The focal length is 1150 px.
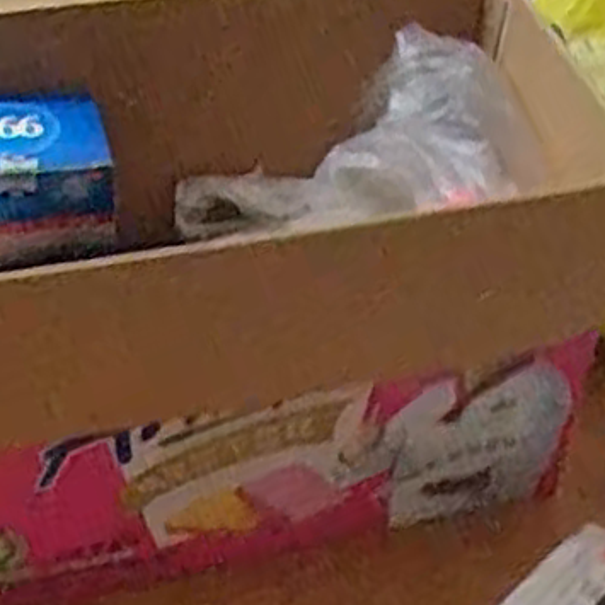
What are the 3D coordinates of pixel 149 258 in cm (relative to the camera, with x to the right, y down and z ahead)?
(-4.9, -1.4, 36.6)

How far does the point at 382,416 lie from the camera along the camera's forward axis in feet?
1.526

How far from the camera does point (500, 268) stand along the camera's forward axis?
41.4cm

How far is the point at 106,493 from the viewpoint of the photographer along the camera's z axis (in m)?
0.449

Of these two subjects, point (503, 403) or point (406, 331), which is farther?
point (503, 403)

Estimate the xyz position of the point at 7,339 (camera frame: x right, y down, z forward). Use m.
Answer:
(-0.097, 0.012, 0.377)

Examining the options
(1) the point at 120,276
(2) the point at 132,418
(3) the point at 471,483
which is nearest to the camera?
(1) the point at 120,276

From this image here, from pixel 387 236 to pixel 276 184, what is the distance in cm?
14.6

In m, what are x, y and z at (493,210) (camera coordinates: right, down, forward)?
(0.065, -0.031, 0.393)

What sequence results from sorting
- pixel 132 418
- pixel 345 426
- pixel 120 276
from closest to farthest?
pixel 120 276
pixel 132 418
pixel 345 426

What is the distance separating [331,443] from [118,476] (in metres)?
0.087

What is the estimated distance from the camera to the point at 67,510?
0.450 meters

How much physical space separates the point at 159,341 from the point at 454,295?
108 millimetres

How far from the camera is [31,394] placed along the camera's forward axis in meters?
0.397

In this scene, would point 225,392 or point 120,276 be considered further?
point 225,392

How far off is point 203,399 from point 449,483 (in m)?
0.140

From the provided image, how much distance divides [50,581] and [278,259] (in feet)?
0.627

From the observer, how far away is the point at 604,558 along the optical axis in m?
0.489

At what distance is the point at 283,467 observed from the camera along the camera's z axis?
0.472 metres

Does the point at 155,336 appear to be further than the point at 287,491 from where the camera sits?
No

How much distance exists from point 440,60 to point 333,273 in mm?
151

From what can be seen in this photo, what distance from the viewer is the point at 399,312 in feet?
1.371

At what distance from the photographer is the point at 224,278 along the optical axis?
14.98 inches
